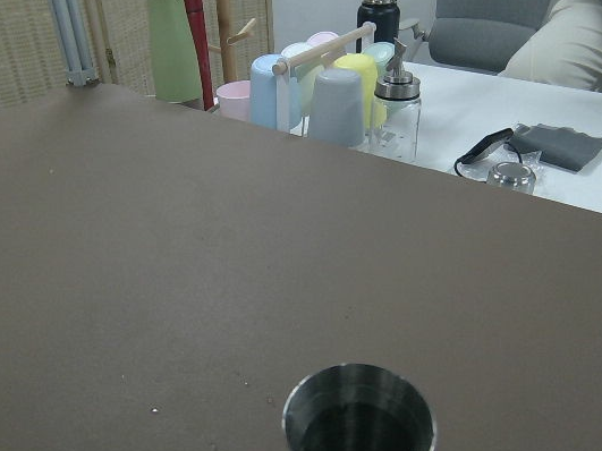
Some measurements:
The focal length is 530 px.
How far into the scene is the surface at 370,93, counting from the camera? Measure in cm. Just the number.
68.2

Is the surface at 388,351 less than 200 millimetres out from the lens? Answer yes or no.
No.

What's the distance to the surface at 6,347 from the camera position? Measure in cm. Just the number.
34.9

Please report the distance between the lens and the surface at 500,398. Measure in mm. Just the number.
308

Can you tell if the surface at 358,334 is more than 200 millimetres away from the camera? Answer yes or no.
Yes.

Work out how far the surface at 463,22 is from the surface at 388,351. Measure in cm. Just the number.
206.9

